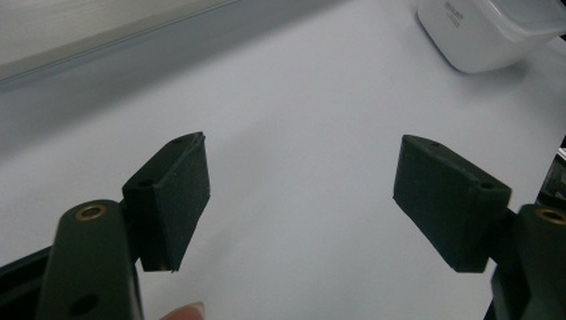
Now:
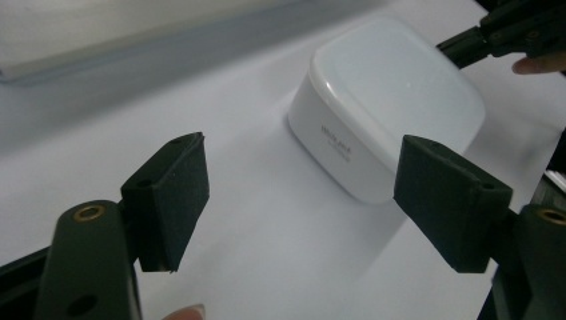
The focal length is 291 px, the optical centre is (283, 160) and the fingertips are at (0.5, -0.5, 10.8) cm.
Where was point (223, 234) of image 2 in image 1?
[224, 230]
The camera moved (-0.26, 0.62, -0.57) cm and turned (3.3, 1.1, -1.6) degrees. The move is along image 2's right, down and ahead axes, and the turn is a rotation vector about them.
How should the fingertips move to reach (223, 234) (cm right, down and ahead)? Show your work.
Match in image 1: (224, 230)
Lens distortion: small
Without the rotation = (224, 230) rotated by (-3.3, -1.1, 1.6) degrees = (215, 247)
Disparity in y = 247 − 234 = 13 px
Pixels from centre = 247 − 160 = 87 px
Depth = (focal length × move down − pixels from centre × move ahead) / disparity = (291 × 0.62 − 87 × (-0.57)) / 13 = (180.42 − (-49.59)) / 13 = 230.01 / 13 = 17.7 cm
Right of the camera = (x − centre x) × depth / focal length = (223 − 283) × 17.7 / 291 = -3.6 cm
Down from the camera = (y − centre y) × depth / focal length = (234 − 160) × 17.7 / 291 = 4.5 cm
Offset = (right, down, depth) − fingertips = (-3.6, 4.5, 17.7) − (0.5, -0.5, 10.8) = (-4.1, 5.0, 6.9) cm
Between the fingers? no
